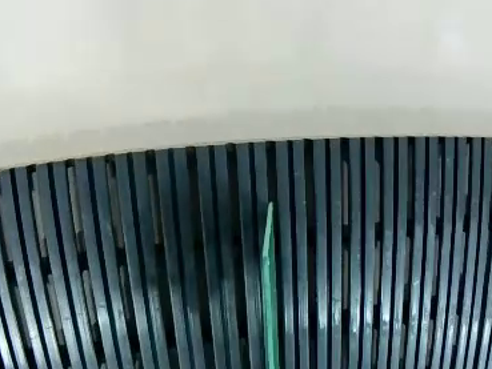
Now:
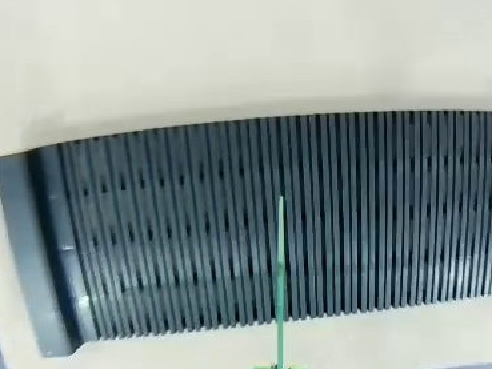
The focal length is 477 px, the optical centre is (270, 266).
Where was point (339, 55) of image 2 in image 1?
[308, 31]
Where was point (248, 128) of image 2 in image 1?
[131, 167]
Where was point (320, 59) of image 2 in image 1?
[274, 37]
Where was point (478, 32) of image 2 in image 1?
out of view
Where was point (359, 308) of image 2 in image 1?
out of view
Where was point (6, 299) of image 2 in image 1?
out of view
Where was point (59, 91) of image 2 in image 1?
out of view
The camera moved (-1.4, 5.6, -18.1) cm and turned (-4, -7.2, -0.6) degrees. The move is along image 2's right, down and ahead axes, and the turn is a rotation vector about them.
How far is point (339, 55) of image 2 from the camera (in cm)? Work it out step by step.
Match in image 1: (308, 31)
Lens distortion: too large to triangulate
Depth by eye ~ 36.7 cm
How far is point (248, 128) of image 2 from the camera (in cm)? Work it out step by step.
Match in image 1: (131, 167)
Lens distortion: too large to triangulate
Depth by eye ~ 36.3 cm
